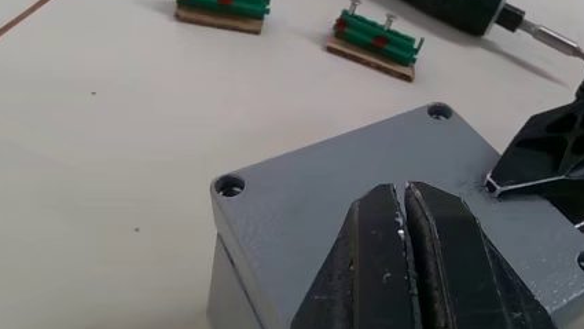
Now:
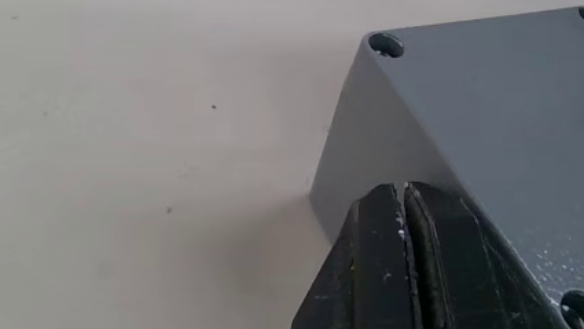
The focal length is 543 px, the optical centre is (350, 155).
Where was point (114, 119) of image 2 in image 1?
[45, 246]
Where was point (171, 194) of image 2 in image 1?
[90, 316]
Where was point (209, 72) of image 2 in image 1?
[135, 196]
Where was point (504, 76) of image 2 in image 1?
hidden
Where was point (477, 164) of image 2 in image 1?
hidden
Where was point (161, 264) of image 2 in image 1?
out of view
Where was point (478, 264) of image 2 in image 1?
on the gripper
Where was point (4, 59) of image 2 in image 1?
out of view
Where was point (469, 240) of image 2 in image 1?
on the gripper
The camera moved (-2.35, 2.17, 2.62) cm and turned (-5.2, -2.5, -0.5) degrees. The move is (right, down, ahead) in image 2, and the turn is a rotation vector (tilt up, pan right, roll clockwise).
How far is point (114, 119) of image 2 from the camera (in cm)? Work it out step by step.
In image 1: (45, 246)
Lens distortion: small
Without the rotation = (45, 246) rotated by (5.2, 2.5, 0.5) degrees = (78, 192)
Parallax in y = 192 - 119 = 73 px
Pixels from centre = 192 - 155 = 37 px
Depth = (focal length · move down - pixels from centre · move ahead) / parallax = (543 · 2.17 - 37 · 2.62) / 73 = (1178.31 - 96.94) / 73 = 1081.37 / 73 = 14.8 cm
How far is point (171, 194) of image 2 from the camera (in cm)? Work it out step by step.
In image 1: (90, 316)
Lens distortion: small
Without the rotation = (90, 316) rotated by (5.2, 2.5, 0.5) degrees = (123, 259)
Parallax in y = 259 - 194 = 65 px
Pixels from centre = 259 - 155 = 104 px
Depth = (focal length · move down - pixels from centre · move ahead) / parallax = (543 · 2.17 - 104 · 2.62) / 65 = (1178.31 - 272.48) / 65 = 905.83 / 65 = 13.9 cm
